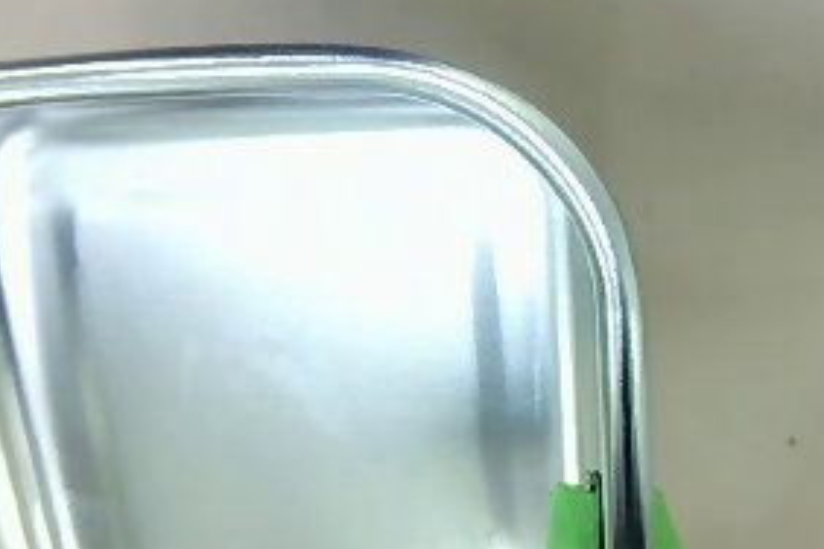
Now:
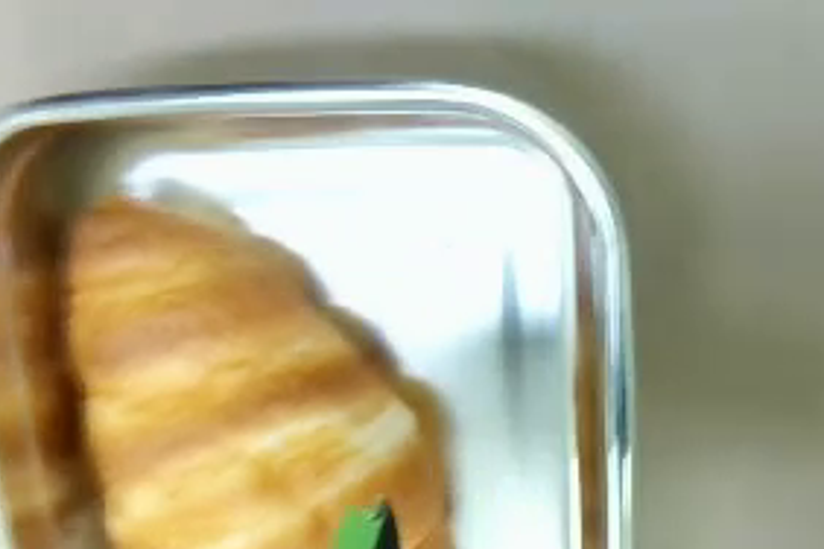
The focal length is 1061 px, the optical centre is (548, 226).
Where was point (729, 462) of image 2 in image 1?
[738, 163]
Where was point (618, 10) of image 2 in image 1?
out of view
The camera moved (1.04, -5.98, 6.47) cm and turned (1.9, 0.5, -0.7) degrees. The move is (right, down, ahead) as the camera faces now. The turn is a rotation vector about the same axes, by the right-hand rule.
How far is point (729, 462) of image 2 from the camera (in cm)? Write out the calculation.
Match in image 1: (738, 163)
Lens distortion: small
With the camera's turn undone = (738, 163) rotated by (-1.9, -0.5, 0.7) degrees = (729, 201)
Shift in y = 201 - 462 = -261 px
Pixels from centre = 201 - 226 = -25 px
Depth = (focal length * move down - pixels from centre * move ahead) / shift = (1061 * (-5.98) - (-25) * 6.47) / (-261) = (-6344.78 - (-161.75)) / (-261) = -6183.03 / (-261) = 23.7 cm
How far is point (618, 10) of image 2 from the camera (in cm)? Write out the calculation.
Match in image 1: out of view, so can't triangulate
Estimated depth ≈ 21.0 cm
